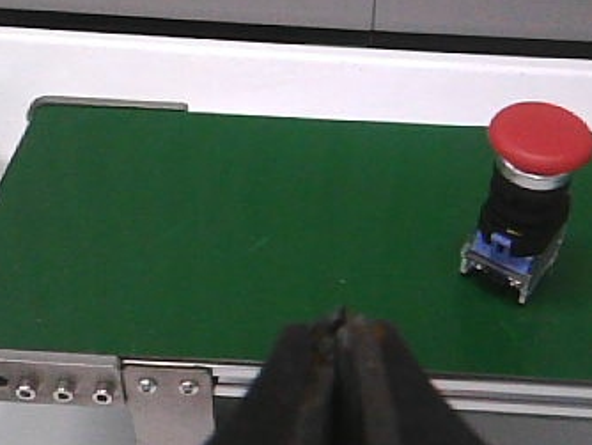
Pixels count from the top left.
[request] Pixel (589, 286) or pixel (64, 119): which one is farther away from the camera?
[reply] Between pixel (589, 286) and pixel (64, 119), the one lying at greater depth is pixel (64, 119).
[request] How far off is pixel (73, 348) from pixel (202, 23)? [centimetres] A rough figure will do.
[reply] distance from pixel (202, 23) to pixel (73, 348) is roughly 33 centimetres
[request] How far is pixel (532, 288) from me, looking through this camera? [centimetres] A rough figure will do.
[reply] The distance from the camera to pixel (532, 288) is 35 centimetres.
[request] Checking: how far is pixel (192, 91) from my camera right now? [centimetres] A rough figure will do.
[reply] The depth of pixel (192, 91) is 56 centimetres.
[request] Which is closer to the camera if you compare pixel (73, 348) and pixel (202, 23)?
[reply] Of pixel (73, 348) and pixel (202, 23), the lower depth value goes to pixel (73, 348).
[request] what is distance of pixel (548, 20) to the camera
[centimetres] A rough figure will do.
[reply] The distance between the lens and pixel (548, 20) is 57 centimetres.
